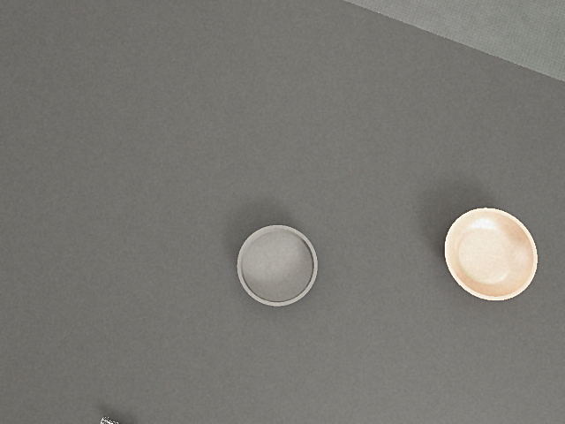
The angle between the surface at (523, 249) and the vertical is 37°.
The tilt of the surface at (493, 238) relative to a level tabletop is 3°.
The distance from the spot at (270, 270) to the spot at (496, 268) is 7.8 inches.
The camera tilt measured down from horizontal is 78°.
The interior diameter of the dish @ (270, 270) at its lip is 2.5 inches.
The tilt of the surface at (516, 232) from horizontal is 54°.
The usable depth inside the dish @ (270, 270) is 0.5 inches.
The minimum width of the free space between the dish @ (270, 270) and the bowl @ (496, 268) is 4.3 inches.
